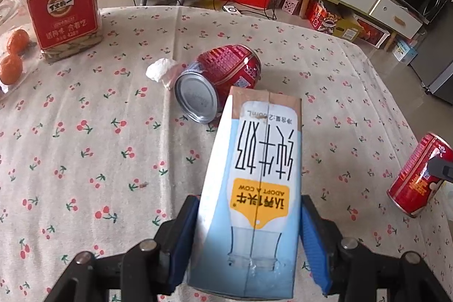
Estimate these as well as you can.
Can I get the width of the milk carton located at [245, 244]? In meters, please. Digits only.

0.046

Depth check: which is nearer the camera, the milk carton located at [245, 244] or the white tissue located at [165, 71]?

milk carton

